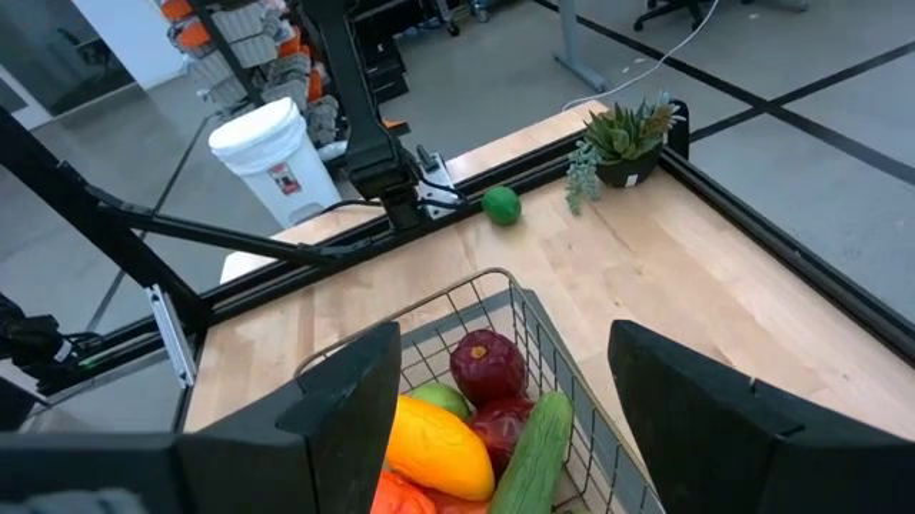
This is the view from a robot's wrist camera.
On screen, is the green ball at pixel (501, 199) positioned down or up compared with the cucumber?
Up
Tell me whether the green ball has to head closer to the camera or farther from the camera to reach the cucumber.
Closer
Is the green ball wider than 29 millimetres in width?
Yes
